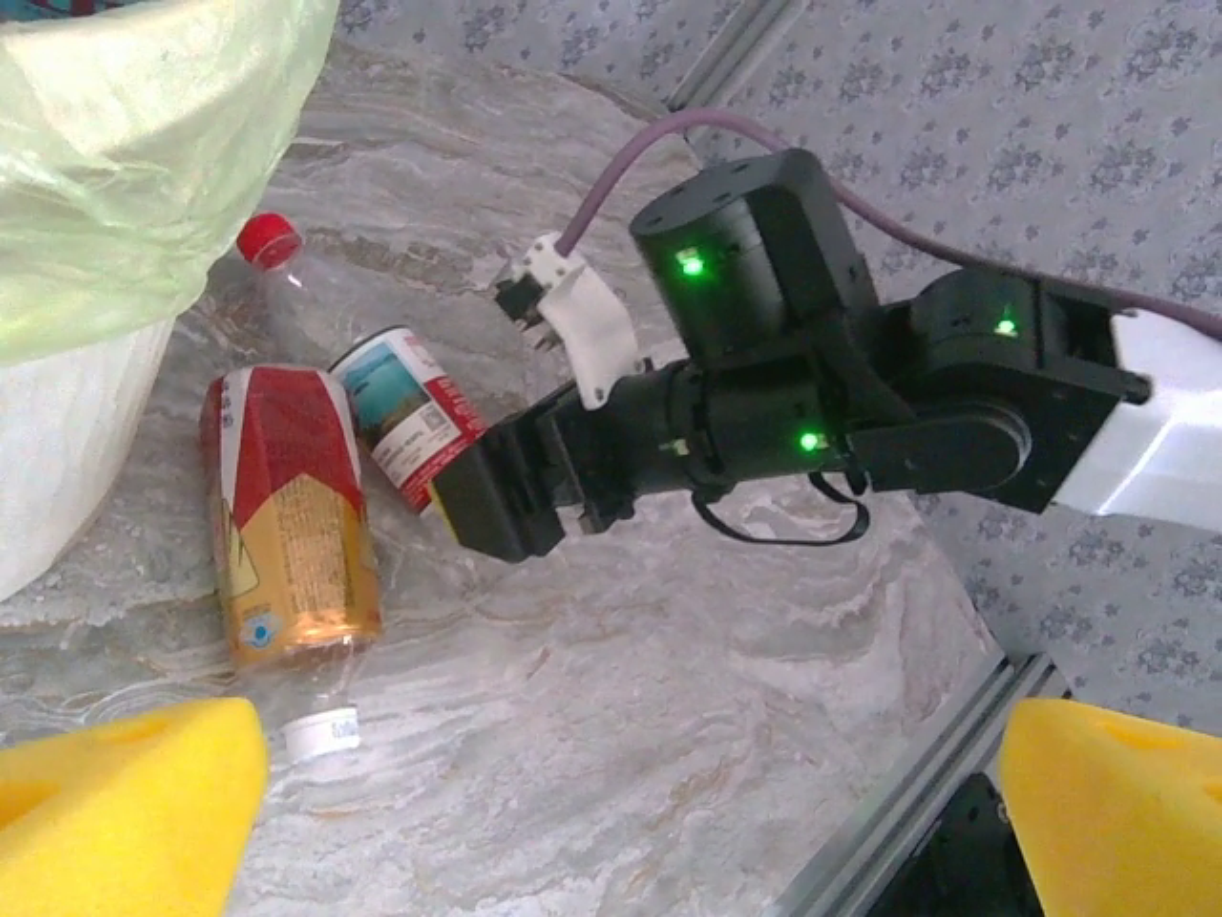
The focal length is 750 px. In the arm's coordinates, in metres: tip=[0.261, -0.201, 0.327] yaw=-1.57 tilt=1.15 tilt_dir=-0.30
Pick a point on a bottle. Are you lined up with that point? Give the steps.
Bottle: at (277, 438)
Going straight down, the gripper lands at: (227, 904)
Error right in the image ~ -0.040 m, after correcting for the viewing angle (in raw pixels, the point is right of the landing spot)
Error up in the image ~ 0.182 m
Image right, in the arm's axes = (cos(yaw), sin(yaw)) = (cos(-1.57), sin(-1.57)) = (0.001, -1.000)
Image up, in the arm's axes = (-sin(yaw), cos(yaw)) = (1.000, 0.001)
Move = error right * image right + error up * image up = -0.040 * (0.001, -1.000) + 0.182 * (1.000, 0.001) = (0.182, 0.040) m
Goal = tip + move = (0.261, -0.201) + (0.182, 0.040) = (0.443, -0.161) m
Distance to move = sqrt(0.182**2 + 0.040**2) = 0.186 m
Lined up (within 0.02 m)? 0.186 >= 0.02, so no
